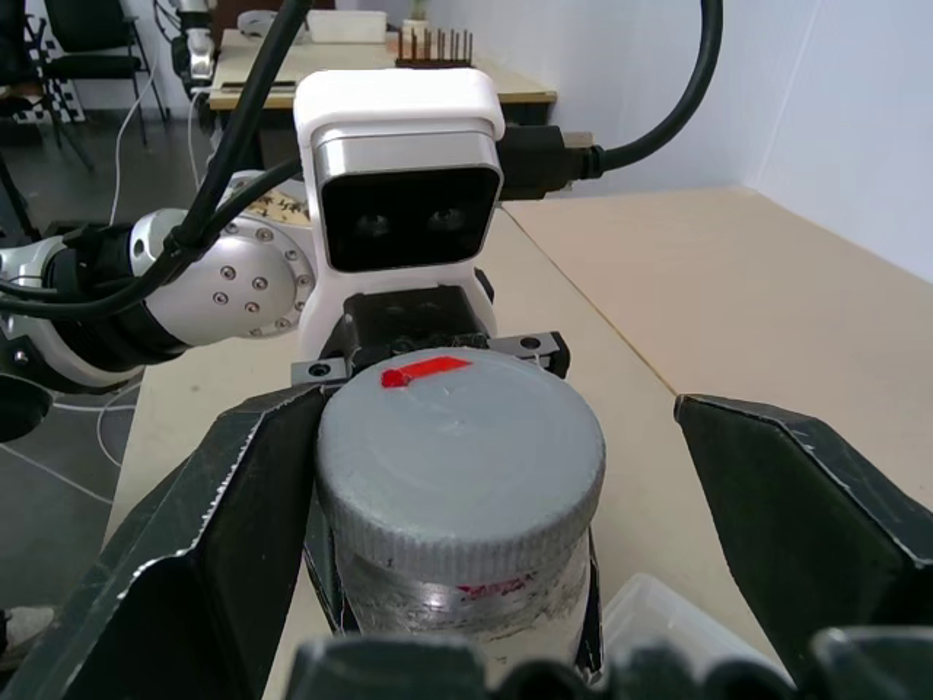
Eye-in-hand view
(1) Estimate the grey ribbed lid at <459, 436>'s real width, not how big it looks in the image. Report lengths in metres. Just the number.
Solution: 0.04
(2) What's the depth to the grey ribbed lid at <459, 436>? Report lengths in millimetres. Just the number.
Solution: 92
